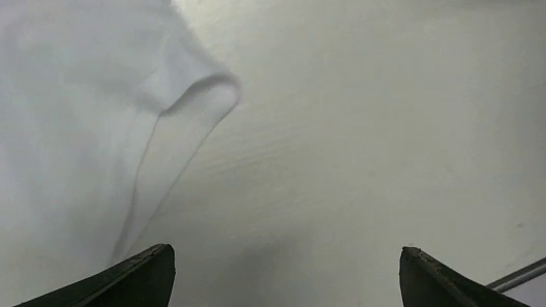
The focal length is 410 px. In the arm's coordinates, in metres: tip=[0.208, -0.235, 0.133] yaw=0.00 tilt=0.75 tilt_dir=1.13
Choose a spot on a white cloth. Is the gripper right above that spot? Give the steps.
White cloth: pixel (87, 55)
Going straight down, the gripper lands at: (223, 196)
Gap right in the picture: about -0.069 m
Gap up in the picture: about 0.083 m
Picture right, in the arm's axes = (cos(yaw), sin(yaw)) = (cos(0.00), sin(0.00)) = (1.000, 0.000)
Picture up, in the arm's axes = (-sin(yaw), cos(yaw)) = (0.000, 1.000)
Move = gap right * picture right + gap up * picture up = -0.069 * (1.000, 0.000) + 0.083 * (0.000, 1.000) = (-0.069, 0.083) m
New position = tip + move = (0.208, -0.235) + (-0.069, 0.083) = (0.139, -0.152) m
Distance to move = sqrt((-0.069)^2 + 0.083^2) = 0.108 m
Lined up (within 0.02 m)? 0.108 >= 0.02, so no
